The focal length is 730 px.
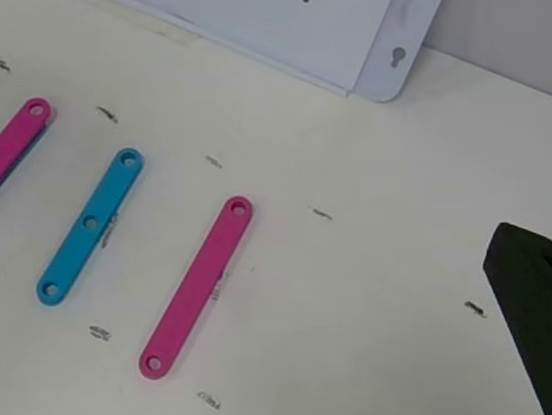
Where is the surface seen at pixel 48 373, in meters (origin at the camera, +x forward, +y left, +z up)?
(0.406, 0.134, -0.097)

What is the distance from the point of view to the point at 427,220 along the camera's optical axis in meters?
0.473

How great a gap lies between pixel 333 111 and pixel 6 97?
227mm

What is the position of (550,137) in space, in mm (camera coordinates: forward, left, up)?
(508, -173, 43)

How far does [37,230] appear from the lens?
1.473ft

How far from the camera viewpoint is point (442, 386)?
16.67 inches

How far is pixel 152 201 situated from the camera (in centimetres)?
46.6

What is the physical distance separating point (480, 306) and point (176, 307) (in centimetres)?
18.0

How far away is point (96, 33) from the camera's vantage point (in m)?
0.527

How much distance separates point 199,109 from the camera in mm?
501

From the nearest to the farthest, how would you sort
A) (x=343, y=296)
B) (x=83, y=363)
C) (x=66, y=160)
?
(x=83, y=363), (x=343, y=296), (x=66, y=160)

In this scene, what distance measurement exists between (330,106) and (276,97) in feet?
0.121

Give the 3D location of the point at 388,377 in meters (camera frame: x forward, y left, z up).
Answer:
(0.423, -0.063, -0.098)

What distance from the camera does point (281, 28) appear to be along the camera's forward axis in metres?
0.509

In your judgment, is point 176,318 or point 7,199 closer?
point 176,318

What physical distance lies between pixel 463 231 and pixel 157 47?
24.3cm

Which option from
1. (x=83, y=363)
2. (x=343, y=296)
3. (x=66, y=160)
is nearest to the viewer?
(x=83, y=363)

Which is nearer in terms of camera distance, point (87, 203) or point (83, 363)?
point (83, 363)

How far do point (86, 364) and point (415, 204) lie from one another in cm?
22.8

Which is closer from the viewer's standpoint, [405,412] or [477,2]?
[405,412]

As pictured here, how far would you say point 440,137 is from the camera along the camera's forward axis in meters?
0.503

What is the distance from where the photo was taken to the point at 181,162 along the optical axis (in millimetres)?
481
